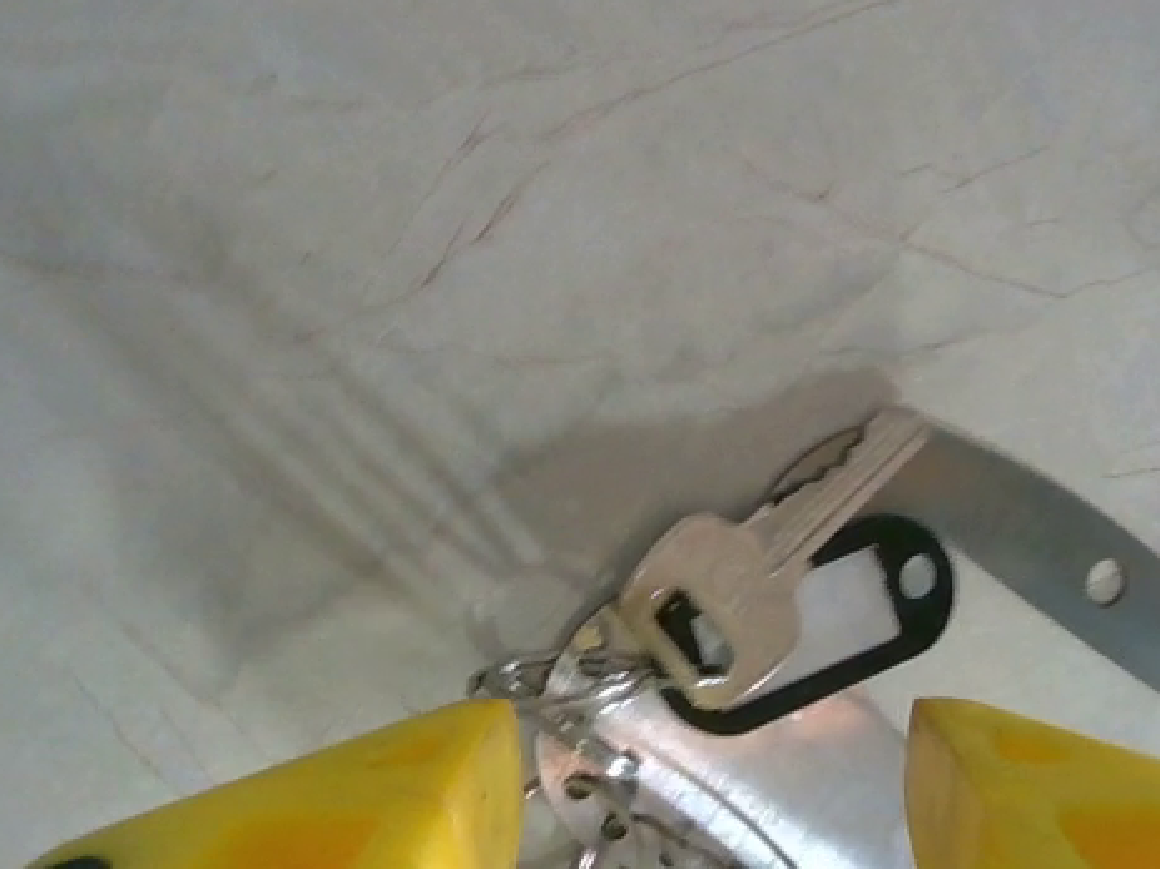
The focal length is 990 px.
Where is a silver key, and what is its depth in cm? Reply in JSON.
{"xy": [715, 579], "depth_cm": 14.0}
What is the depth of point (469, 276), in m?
0.128
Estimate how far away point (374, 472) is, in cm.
12.6
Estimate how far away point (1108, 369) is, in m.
0.162
